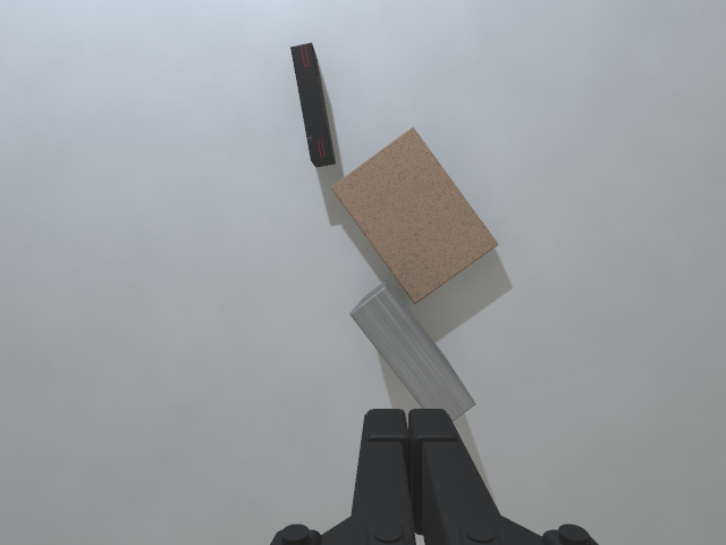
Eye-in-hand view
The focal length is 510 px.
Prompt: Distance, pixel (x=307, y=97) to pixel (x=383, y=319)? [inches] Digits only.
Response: 7

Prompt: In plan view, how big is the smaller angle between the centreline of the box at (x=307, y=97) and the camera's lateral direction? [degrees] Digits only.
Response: 80

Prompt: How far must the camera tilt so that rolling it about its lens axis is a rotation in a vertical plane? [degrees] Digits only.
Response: 87

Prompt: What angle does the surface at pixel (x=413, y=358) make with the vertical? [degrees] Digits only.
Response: 90

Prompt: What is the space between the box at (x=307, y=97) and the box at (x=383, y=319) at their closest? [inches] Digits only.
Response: 4

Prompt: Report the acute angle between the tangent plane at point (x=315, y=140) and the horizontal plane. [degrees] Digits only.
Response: 0

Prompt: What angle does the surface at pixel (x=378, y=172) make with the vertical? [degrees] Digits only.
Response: 90

